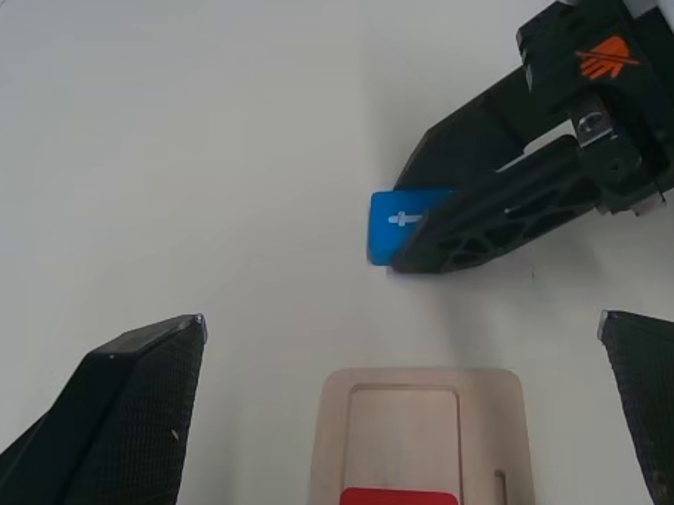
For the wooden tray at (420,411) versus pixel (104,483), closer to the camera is pixel (104,483).
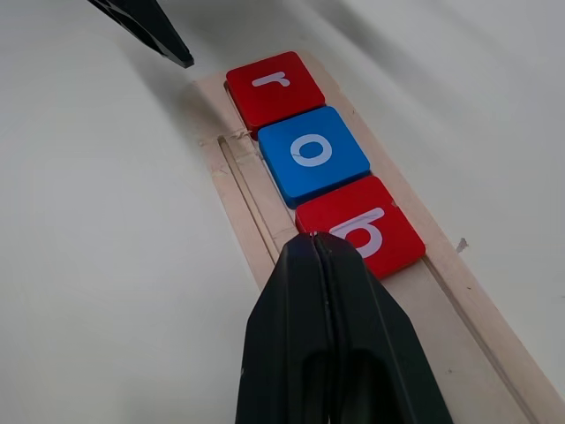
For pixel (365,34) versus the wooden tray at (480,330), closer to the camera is the wooden tray at (480,330).
